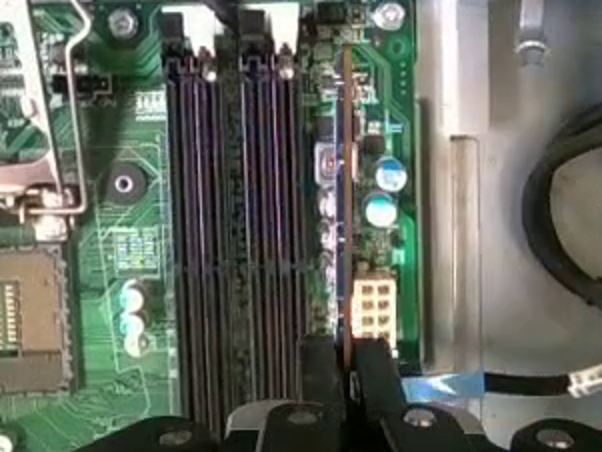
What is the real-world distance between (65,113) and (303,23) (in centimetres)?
6.8

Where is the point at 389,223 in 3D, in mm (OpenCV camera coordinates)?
(23, -1, 212)

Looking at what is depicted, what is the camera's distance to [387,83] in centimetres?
21.4

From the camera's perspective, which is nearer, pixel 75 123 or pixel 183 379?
pixel 75 123

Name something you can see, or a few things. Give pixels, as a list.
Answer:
- ram [347, 265]

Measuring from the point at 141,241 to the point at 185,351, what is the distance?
3.2cm

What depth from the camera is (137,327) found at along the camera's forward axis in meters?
0.223

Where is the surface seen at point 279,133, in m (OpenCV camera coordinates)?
(-0.006, -0.025, 0.210)

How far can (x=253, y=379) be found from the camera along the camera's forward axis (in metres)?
0.221

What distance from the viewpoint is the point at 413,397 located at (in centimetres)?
20.9

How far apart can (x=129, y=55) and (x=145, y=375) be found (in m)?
0.089

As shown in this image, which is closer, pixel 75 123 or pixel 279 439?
pixel 279 439

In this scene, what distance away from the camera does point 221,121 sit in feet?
0.685

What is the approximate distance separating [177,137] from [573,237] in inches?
4.77

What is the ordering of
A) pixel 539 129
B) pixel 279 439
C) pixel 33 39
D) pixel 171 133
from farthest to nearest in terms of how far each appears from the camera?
pixel 539 129, pixel 171 133, pixel 33 39, pixel 279 439

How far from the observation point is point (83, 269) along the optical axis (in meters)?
0.220

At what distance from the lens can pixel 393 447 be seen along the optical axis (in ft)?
0.374

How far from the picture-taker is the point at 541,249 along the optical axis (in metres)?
0.230
